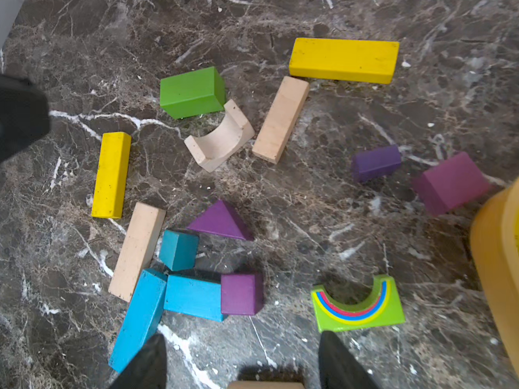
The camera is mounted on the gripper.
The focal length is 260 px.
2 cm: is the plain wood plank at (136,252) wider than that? Yes.
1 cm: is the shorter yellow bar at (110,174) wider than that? Yes.
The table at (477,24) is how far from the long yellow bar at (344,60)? Approximately 11.1 cm.
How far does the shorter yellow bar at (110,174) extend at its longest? Approximately 9.1 cm.
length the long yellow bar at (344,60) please Approximately 9.0 cm.
